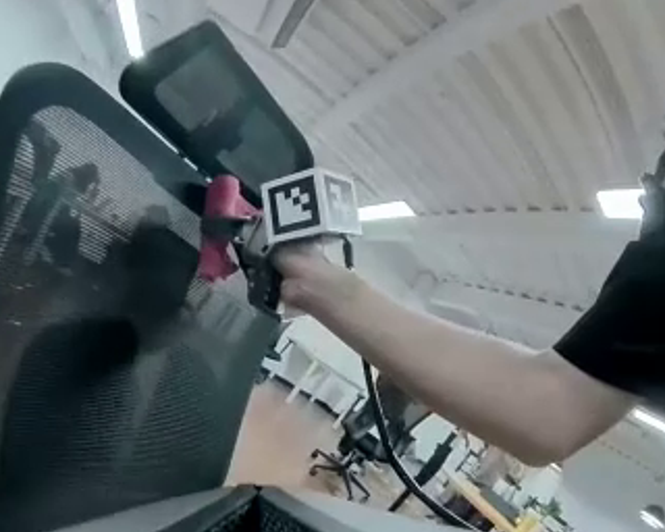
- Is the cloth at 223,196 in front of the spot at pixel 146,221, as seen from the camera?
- No.
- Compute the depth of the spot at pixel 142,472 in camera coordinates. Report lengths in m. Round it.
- Depth: 0.28 m.
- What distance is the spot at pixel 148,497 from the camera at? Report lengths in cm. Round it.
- Somewhere near 28 cm.
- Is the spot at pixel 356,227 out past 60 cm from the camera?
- No.
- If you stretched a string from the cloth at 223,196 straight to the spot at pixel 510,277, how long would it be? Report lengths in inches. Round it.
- Roughly 156 in in a straight line.
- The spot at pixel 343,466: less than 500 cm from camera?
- Yes.
